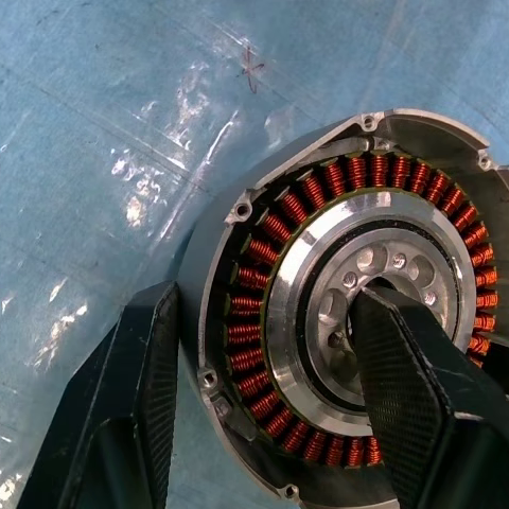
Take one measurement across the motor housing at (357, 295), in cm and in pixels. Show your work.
Physical size ≈ 9.8 cm
Endpoints: (224, 442), (488, 154)
Apparent size = √((488 − 224)² + (442 − 154)²) = 391 px
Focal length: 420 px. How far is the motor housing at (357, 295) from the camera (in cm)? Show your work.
Distance = focal length × physical size ÷ apparent size = 420 × 9.8 ÷ 391 = 10.5 cm
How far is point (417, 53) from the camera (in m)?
0.139
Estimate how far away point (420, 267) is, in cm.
10.2
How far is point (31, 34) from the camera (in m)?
0.105
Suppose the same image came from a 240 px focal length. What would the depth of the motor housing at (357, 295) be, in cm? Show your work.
Distance = focal length × physical size ÷ apparent size = 240 × 9.8 ÷ 391 = 6.0 cm
